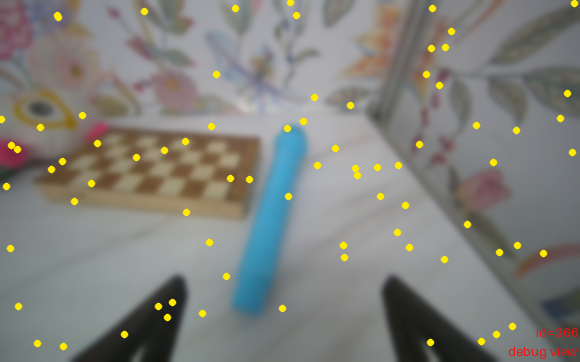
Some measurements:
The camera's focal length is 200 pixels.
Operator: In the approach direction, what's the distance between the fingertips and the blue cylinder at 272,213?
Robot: I'd say 10.1 centimeters.
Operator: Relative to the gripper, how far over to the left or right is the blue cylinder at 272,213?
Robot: Probably 1.2 centimeters left.
